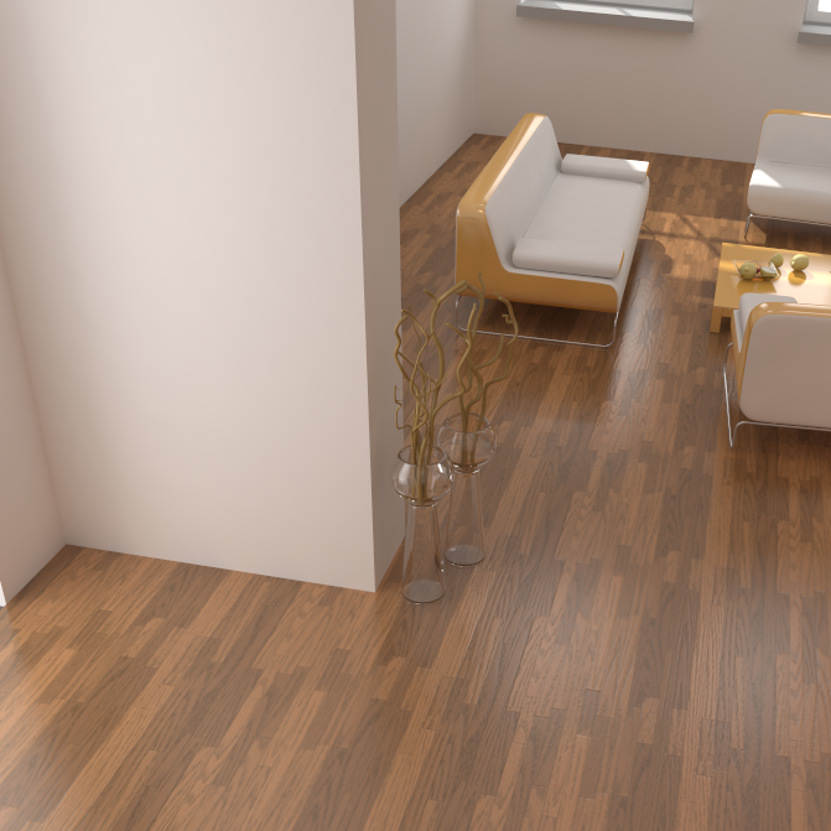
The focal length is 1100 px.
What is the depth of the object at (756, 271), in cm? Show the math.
Edges: (737, 270), (779, 271)
Actual span ≈ 23.2 cm
Span in pixels = √((779 - 737)² + (271 - 270)²) = 42 px
Depth = focal length · actual span / span in pixels = 1100 · 23.2 / 42 = 607.6 cm
